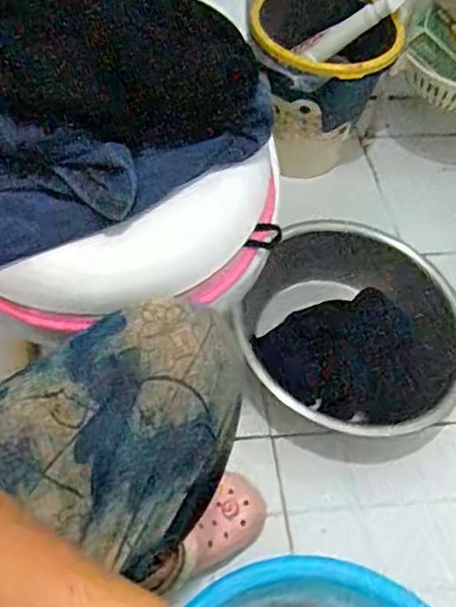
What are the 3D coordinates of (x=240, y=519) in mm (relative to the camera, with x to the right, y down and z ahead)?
(13, 248, 739)

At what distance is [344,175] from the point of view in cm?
117.9

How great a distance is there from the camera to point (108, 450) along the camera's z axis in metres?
0.370

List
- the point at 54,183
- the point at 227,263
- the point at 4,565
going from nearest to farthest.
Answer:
the point at 4,565 < the point at 54,183 < the point at 227,263

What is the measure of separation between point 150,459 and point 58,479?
56 mm

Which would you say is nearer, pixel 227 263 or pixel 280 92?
pixel 227 263

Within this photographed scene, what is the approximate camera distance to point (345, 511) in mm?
849

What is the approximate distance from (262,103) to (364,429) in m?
0.464

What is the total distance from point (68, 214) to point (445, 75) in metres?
0.868

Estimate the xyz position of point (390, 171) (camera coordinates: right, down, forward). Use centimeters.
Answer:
(33.1, -27.3, 120.9)

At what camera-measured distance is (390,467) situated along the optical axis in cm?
87.2

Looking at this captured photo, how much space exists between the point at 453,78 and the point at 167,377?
0.919m

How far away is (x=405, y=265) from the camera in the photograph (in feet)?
3.053

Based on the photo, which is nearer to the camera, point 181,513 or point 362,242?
point 181,513

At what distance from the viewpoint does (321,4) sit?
103.1cm

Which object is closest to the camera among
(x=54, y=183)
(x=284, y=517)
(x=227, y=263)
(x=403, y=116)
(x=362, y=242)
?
(x=54, y=183)

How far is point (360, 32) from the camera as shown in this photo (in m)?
0.989

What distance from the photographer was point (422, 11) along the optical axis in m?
0.999

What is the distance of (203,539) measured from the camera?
717 millimetres

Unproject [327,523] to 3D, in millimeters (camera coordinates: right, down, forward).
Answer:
(128, 284, 841)

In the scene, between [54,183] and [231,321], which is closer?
[54,183]

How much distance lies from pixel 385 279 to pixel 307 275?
0.388ft

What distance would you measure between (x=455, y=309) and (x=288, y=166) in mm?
424
